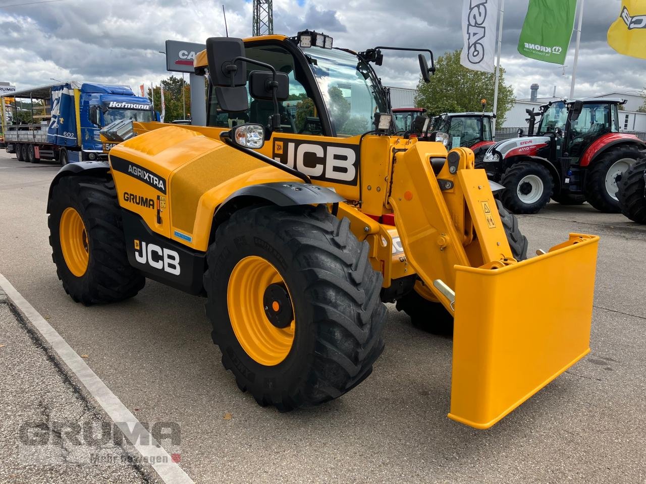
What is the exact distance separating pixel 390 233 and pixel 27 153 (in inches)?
1122

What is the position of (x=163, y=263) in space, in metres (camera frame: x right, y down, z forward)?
(-1.18, 0.16, 3.85)

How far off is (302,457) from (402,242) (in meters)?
1.42

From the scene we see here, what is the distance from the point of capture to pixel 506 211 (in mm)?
4098

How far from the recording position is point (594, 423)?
2.99 metres

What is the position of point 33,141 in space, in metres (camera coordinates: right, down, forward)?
(-13.95, -4.83, 25.06)

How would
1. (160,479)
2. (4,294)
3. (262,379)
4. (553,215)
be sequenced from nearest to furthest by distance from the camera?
(160,479) → (262,379) → (4,294) → (553,215)

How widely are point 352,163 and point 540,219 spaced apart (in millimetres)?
8756

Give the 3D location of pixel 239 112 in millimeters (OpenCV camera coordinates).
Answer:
(-589, -916, 3664)

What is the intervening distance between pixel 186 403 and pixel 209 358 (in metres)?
0.65

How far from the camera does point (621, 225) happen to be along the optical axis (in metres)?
10.2

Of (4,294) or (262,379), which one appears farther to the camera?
(4,294)

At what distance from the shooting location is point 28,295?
16.8ft

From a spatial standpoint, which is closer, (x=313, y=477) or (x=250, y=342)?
(x=313, y=477)

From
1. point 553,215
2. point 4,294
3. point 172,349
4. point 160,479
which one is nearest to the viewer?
point 160,479

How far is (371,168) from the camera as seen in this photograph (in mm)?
3348

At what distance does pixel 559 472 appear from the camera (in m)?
2.54

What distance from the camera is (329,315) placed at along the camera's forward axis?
8.61 feet

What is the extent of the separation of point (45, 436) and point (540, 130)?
12465 millimetres

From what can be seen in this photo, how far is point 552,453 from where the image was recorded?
106 inches

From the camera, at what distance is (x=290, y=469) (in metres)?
2.54

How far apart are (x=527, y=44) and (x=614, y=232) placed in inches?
382

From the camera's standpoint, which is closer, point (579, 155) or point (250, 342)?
point (250, 342)
